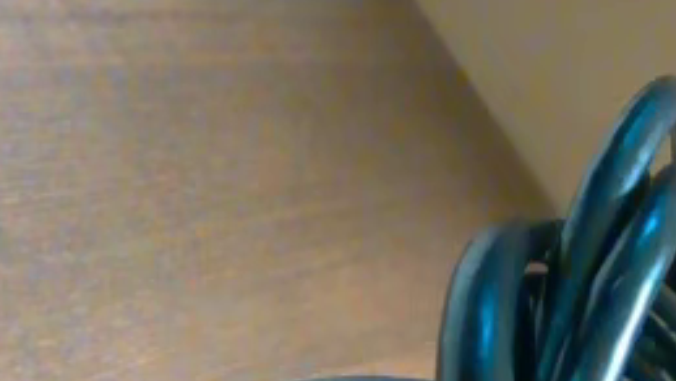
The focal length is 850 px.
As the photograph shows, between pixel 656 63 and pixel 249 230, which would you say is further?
pixel 656 63

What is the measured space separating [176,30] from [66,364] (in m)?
0.306

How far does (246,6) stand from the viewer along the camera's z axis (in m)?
0.762

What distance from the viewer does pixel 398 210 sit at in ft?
2.357

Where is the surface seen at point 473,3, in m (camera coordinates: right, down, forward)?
(0.151, -0.204, 0.935)

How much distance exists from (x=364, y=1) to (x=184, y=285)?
0.450m

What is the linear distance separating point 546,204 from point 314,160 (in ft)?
0.988

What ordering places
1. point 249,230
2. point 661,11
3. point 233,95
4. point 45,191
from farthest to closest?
point 661,11, point 233,95, point 249,230, point 45,191

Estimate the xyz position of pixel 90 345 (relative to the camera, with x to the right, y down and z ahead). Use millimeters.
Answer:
(-131, 85, 484)

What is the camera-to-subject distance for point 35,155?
542 millimetres

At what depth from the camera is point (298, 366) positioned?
55.7 centimetres

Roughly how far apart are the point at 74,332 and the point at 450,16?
60.6 cm

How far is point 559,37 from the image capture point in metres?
0.873

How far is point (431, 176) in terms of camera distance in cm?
77.8

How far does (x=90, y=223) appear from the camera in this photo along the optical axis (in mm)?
533

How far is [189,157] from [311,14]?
0.261 m

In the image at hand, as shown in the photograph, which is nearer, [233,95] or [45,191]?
[45,191]

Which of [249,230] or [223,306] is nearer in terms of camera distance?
[223,306]

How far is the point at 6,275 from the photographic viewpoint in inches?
19.00

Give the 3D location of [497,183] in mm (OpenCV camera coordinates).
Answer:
(161, -7, 841)

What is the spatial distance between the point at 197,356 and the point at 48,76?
207mm

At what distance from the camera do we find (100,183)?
554 millimetres

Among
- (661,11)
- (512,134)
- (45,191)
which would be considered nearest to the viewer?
(45,191)
